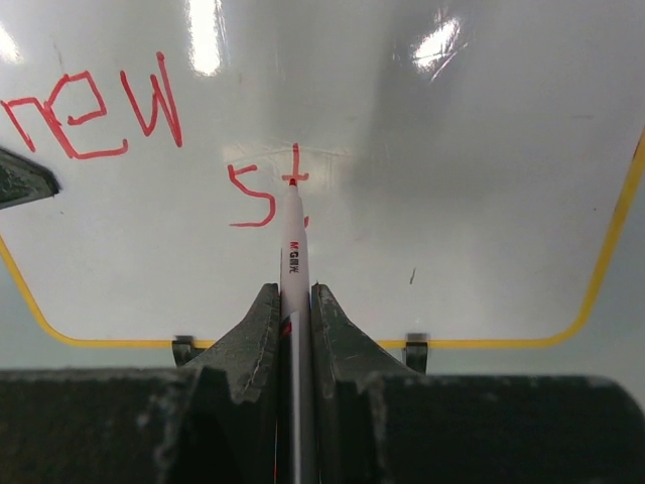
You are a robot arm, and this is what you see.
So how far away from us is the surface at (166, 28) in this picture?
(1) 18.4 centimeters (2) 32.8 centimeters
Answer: (1) 18.4 centimeters
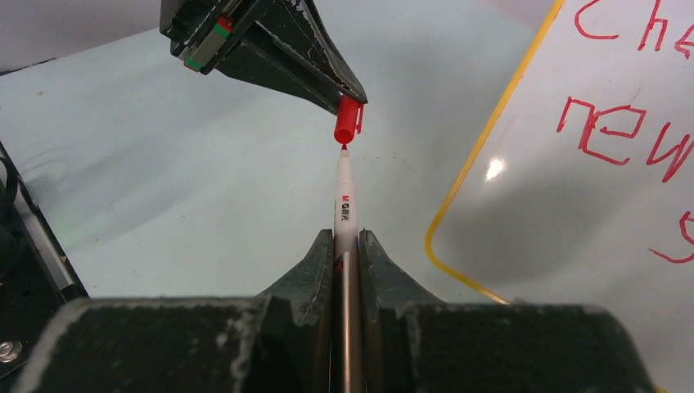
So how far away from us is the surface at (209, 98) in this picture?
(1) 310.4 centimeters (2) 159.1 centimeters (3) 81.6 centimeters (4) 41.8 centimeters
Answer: (4) 41.8 centimeters
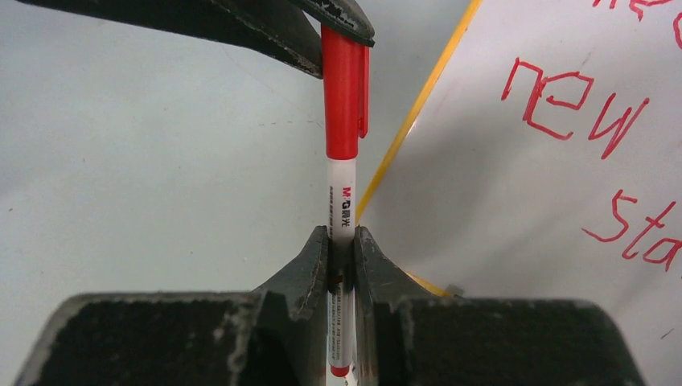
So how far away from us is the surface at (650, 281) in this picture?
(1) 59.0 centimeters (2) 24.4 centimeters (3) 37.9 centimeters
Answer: (2) 24.4 centimeters
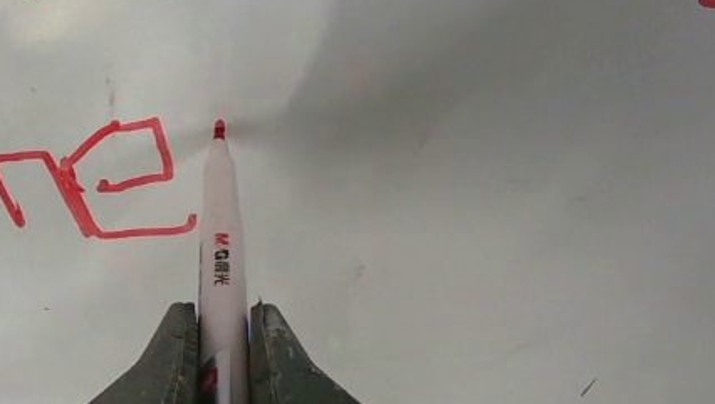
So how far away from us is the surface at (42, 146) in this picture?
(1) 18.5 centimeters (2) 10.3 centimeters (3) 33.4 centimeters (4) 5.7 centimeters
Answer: (1) 18.5 centimeters
